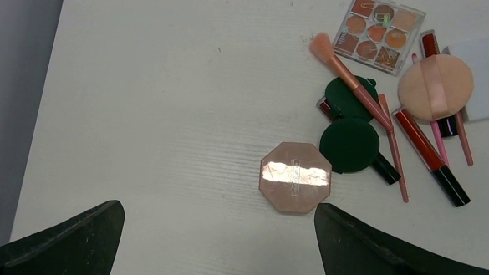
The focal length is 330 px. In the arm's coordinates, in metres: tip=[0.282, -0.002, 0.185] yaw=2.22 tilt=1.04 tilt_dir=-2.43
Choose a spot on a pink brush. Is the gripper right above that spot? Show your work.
Pink brush: pixel (435, 128)
Going straight down, the gripper lands at: (245, 216)
Gap right in the picture ~ 0.179 m
Gap up in the picture ~ 0.081 m
Picture right, in the arm's axes = (cos(yaw), sin(yaw)) = (cos(2.22), sin(2.22)) = (-0.605, 0.797)
Picture up, in the arm's axes = (-sin(yaw), cos(yaw)) = (-0.797, -0.605)
Move = gap right * picture right + gap up * picture up = 0.179 * (-0.605, 0.797) + 0.081 * (-0.797, -0.605) = (-0.173, 0.094) m
Target = tip + move = (0.282, -0.002) + (-0.173, 0.094) = (0.109, 0.092) m
Distance to move = sqrt((-0.173)**2 + 0.094**2) = 0.197 m
Lined up (within 0.02 m)? 0.197 >= 0.02, so no
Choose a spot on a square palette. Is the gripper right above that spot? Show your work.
Square palette: pixel (379, 28)
Going straight down, the gripper lands at: (245, 216)
Gap right in the picture ~ 0.133 m
Gap up in the picture ~ 0.182 m
Picture right, in the arm's axes = (cos(yaw), sin(yaw)) = (cos(2.22), sin(2.22)) = (-0.605, 0.797)
Picture up, in the arm's axes = (-sin(yaw), cos(yaw)) = (-0.797, -0.605)
Move = gap right * picture right + gap up * picture up = 0.133 * (-0.605, 0.797) + 0.182 * (-0.797, -0.605) = (-0.226, -0.004) m
Target = tip + move = (0.282, -0.002) + (-0.226, -0.004) = (0.056, -0.006) m
Distance to move = sqrt((-0.226)**2 + (-0.004)**2) = 0.226 m
Lined up (within 0.02 m)? 0.226 >= 0.02, so no
